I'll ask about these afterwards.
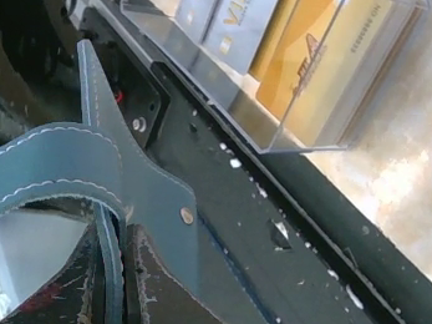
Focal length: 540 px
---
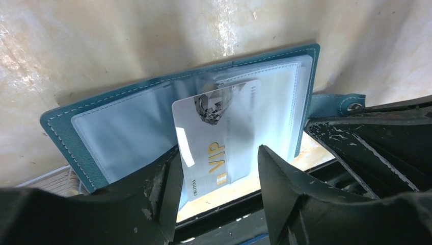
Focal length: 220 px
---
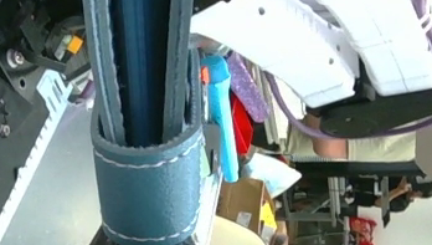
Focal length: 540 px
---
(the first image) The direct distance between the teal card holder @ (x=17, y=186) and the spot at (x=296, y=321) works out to 11 in.
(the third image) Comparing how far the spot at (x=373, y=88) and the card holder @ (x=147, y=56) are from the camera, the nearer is the card holder @ (x=147, y=56).
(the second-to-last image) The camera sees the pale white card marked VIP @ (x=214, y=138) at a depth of 5 in.
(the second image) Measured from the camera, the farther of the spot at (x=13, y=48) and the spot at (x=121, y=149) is the spot at (x=121, y=149).
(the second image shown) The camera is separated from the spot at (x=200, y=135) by 5 in.
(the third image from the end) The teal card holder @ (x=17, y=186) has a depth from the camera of 4 in.
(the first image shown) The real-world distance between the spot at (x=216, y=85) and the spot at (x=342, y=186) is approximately 4 in.
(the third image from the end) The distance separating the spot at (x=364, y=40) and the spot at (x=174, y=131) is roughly 8 in.
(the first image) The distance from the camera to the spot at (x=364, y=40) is 11 in.
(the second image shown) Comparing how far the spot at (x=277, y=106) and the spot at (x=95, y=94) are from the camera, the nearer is the spot at (x=95, y=94).
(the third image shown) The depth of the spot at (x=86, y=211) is 19 in.
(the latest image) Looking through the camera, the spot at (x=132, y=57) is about 3 in away.
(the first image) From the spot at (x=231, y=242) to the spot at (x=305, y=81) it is 6 in.
